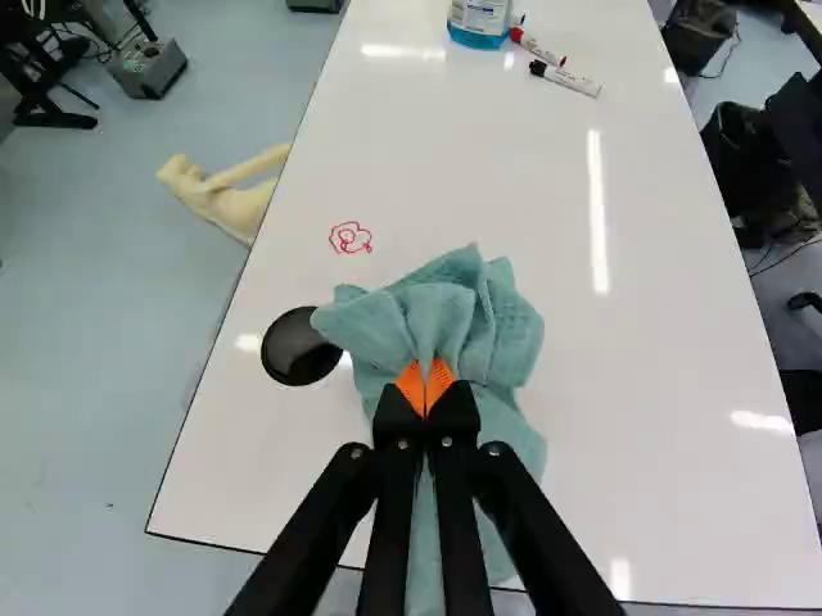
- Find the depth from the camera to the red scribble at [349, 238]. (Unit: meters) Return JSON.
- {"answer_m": 0.383}
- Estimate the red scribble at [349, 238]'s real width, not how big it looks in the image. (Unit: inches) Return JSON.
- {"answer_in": 2.0}
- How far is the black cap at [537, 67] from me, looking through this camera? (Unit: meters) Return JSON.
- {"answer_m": 0.494}
